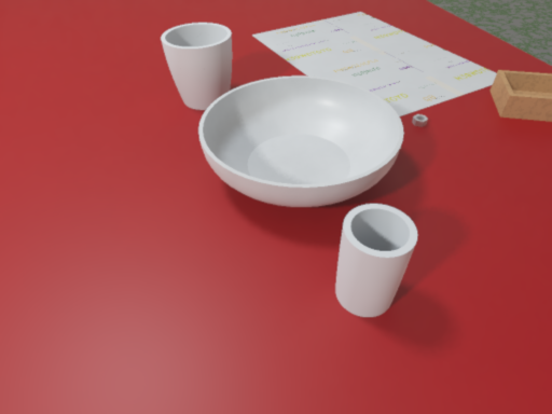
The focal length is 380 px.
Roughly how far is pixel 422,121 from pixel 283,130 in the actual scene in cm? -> 14 cm.
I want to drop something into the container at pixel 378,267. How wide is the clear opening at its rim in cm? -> 3 cm.
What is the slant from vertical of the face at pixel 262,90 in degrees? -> 7°.
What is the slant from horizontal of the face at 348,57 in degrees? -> 0°.
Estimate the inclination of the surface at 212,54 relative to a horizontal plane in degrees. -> 88°.
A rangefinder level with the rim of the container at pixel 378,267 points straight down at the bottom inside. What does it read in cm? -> 6 cm.
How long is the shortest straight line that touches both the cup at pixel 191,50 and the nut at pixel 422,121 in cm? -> 20 cm.
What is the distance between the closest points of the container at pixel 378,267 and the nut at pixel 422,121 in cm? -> 20 cm.
